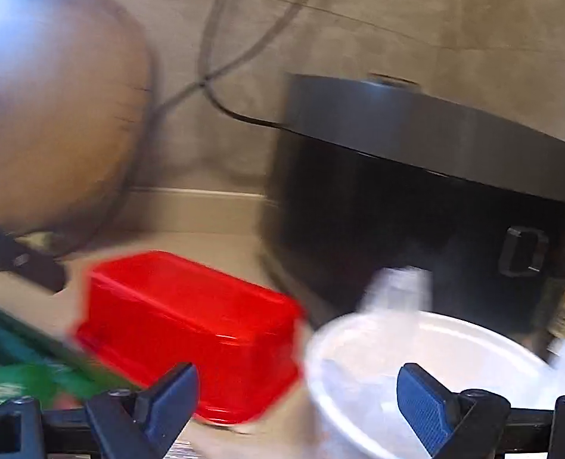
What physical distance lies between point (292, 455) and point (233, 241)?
397 mm

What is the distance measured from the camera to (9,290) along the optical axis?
378mm

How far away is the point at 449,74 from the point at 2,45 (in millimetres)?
656

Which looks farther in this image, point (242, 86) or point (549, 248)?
point (242, 86)

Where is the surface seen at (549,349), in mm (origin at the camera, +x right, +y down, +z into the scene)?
(277, 120, 391)

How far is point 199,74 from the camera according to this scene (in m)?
0.579

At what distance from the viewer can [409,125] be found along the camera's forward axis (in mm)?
304

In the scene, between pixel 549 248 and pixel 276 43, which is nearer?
pixel 549 248

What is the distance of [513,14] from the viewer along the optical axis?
0.537 m

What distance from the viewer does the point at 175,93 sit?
576 mm

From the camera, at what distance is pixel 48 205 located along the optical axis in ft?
1.394

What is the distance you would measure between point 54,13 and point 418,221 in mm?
459

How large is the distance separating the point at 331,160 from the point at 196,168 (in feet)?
0.994

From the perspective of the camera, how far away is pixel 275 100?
631 millimetres

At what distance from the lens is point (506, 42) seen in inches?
21.86

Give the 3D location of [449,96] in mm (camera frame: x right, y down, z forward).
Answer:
(269, -222, 672)

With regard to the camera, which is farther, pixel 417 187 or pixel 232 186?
pixel 232 186

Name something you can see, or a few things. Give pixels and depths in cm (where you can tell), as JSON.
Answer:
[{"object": "black rice cooker", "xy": [422, 213], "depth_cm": 31.0}, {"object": "white paper cup", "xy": [480, 355]}]
